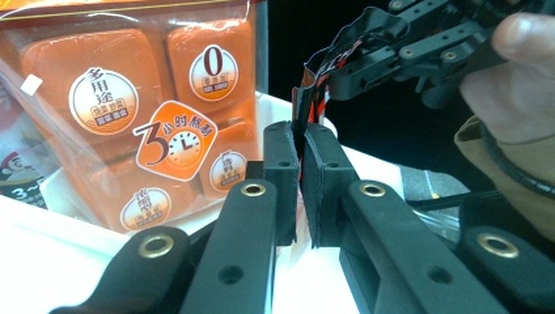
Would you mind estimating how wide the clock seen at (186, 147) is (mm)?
About 22 mm, judging by the image.
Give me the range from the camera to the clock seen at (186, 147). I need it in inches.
Roughly 7.8 in from the viewpoint.
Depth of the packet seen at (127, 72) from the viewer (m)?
0.157 m from the camera.
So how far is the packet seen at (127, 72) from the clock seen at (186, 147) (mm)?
Best guess: 61 mm.
